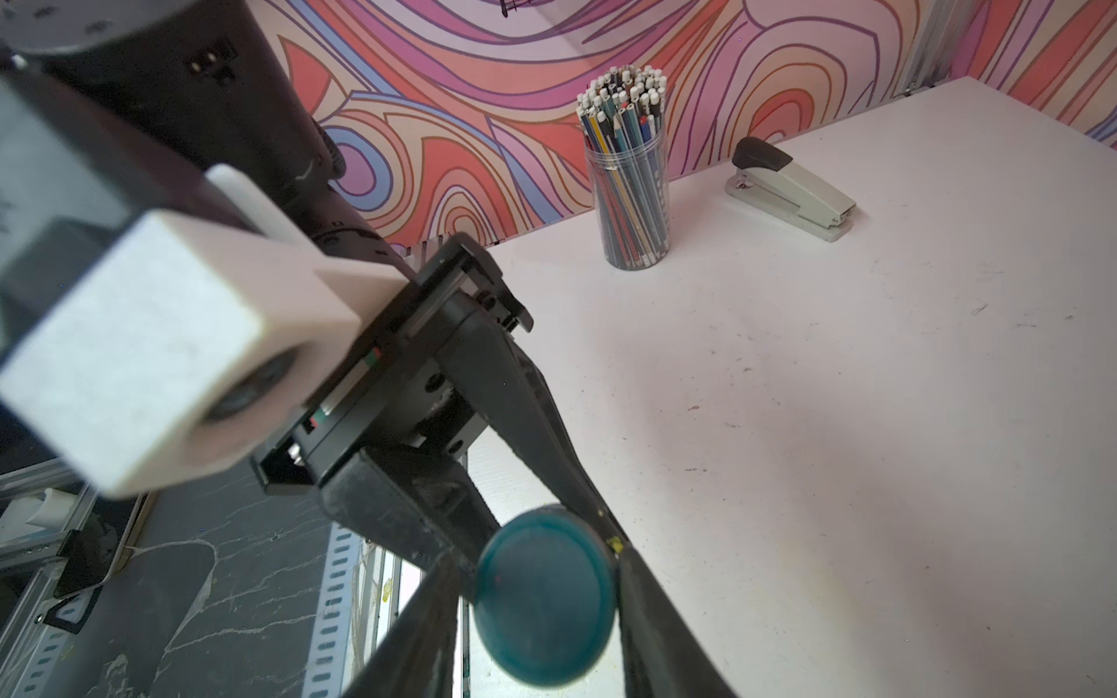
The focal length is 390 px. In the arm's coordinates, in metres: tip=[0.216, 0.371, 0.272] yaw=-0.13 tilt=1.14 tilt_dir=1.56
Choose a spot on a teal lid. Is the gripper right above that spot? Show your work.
Teal lid: at (544, 598)
Spot straight below the gripper: (542, 571)
Gap right in the image ≈ 0.002 m
Gap up in the image ≈ -0.006 m
Image right, in the arm's axes = (cos(yaw), sin(yaw)) = (cos(-0.13), sin(-0.13)) = (0.992, -0.130)
Image up, in the arm's axes = (-sin(yaw), cos(yaw)) = (0.130, 0.992)
Move = gap right · image right + gap up · image up = 0.002 · (0.992, -0.130) + (-0.006) · (0.130, 0.992) = (0.001, -0.006) m
Target = tip + move = (0.216, 0.371) + (0.001, -0.006) = (0.217, 0.365) m
Length of the move = √(0.001² + (-0.006)²) = 0.006 m
Lined up (within 0.02 m)? 0.006 < 0.02, so yes
